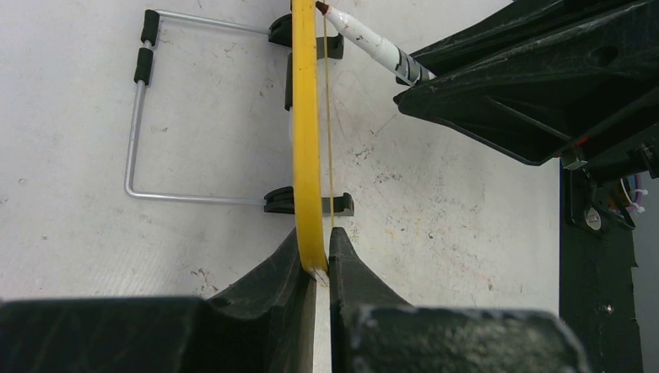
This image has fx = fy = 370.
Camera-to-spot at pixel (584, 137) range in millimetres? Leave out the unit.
161
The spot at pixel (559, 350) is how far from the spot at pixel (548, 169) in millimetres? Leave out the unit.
484
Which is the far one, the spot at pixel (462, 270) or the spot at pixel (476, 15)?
spot at pixel (476, 15)
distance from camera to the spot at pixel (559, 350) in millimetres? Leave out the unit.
32
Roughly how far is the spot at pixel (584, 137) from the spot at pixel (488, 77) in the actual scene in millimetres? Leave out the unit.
54
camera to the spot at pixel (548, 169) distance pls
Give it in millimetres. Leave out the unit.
445
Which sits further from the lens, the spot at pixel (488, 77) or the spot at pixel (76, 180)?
spot at pixel (76, 180)
